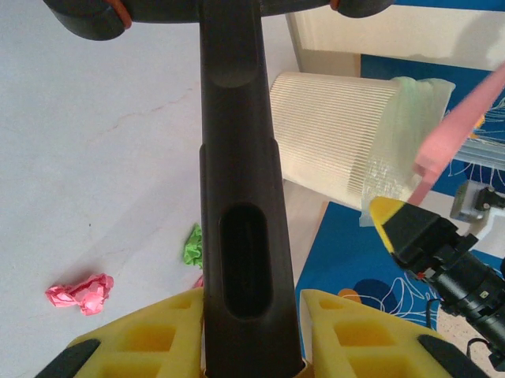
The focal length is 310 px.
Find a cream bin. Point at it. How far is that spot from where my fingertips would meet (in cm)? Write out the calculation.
Where the fingertips would meet: pixel (258, 303), depth ≈ 9.4 cm
Cream bin: pixel (339, 134), depth ≈ 51.8 cm
Forward = object depth - fingertip depth = 51.8 - 9.4 = 42.4 cm
Right of the fingertips ≈ 14.3 cm
Down from the fingertips ≈ -12.6 cm
Total distance = sqrt(forward^2 + right^2 + down^2) = sqrt(42.4^2 + 14.3^2 + (-12.6)^2) = 46.5 cm
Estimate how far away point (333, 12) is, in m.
0.568
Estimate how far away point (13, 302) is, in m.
0.277
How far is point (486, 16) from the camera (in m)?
0.461
